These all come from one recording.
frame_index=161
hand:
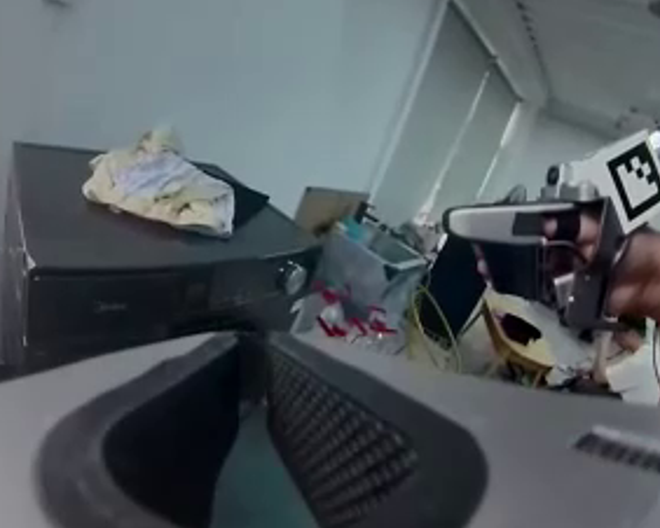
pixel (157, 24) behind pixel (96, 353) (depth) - 14.3 inches
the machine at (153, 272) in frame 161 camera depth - 18.6 inches
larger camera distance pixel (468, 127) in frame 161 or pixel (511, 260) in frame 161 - Pixel (468, 127) in frame 161
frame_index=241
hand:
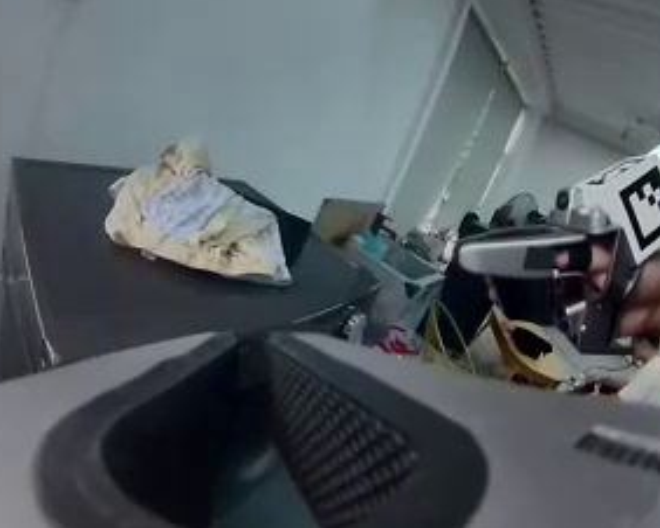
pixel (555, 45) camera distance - 118.4 inches
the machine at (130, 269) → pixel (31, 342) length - 5.9 inches
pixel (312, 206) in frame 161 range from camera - 76.6 inches
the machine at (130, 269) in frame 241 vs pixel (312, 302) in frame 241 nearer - The machine at (130, 269) in frame 241
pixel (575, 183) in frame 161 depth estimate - 11.3 inches
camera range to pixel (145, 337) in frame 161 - 20.4 inches
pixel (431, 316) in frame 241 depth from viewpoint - 82.5 inches
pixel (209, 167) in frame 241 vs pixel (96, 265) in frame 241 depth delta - 12.2 inches
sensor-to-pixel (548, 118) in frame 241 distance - 194.0 inches
